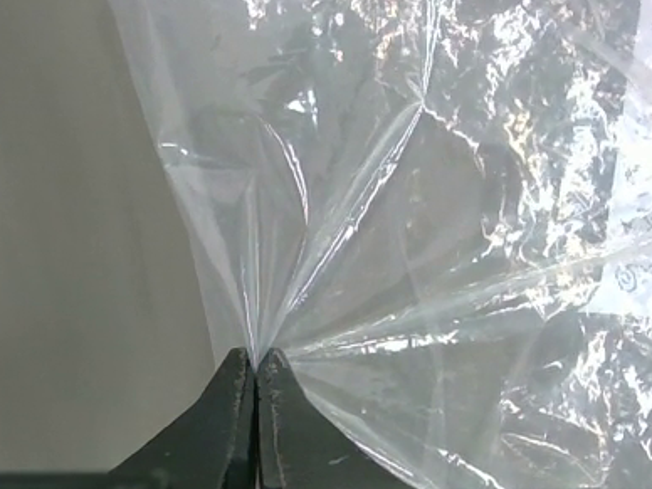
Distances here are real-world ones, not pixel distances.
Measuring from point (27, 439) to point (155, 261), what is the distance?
0.220ft

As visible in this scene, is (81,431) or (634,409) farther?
(634,409)

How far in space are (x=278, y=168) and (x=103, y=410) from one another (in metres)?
0.093

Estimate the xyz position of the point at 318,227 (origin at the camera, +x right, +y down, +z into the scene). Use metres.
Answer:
(-0.003, -0.005, 0.202)

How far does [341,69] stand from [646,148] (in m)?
0.108

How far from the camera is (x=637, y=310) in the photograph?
23.1 cm

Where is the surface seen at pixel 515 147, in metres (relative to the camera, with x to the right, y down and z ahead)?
(0.061, -0.032, 0.226)

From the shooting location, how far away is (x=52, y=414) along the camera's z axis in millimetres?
190

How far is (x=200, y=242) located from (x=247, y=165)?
28 mm

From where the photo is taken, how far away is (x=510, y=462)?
21.8cm

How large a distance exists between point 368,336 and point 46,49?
0.133 meters

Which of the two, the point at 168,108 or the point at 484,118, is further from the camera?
the point at 484,118

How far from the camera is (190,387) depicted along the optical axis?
205 millimetres

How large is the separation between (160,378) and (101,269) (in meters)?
0.039

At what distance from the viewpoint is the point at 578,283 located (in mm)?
227

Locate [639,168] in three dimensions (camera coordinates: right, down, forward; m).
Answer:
(0.105, -0.025, 0.235)

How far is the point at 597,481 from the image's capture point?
0.736ft

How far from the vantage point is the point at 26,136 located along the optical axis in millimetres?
191

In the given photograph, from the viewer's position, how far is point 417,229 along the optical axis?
215 mm

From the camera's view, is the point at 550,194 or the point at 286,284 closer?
the point at 286,284

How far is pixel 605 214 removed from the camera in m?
0.231
